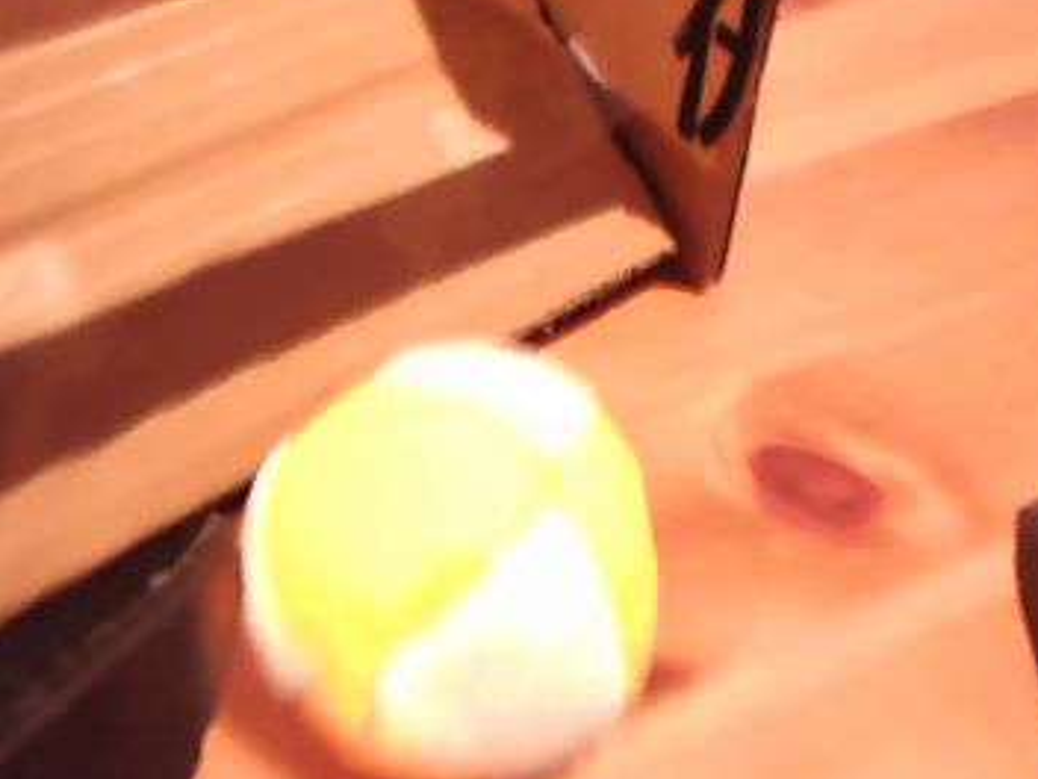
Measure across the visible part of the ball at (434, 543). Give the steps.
True size ≈ 5.5 cm
Edges: (336, 403), (581, 750)
Size in the image = √((581 − 336)² + (750 − 403)²) = 425 px
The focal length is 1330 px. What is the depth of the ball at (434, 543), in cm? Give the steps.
Depth = focal length × true size ÷ size in the image = 1330 × 5.5 ÷ 425 = 17.2 cm
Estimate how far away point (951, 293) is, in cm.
25.1
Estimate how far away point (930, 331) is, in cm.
24.4
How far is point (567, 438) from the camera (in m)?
0.179
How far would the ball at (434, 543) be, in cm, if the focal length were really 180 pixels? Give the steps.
Depth = focal length × true size ÷ size in the image = 180 × 5.5 ÷ 425 = 2.3 cm
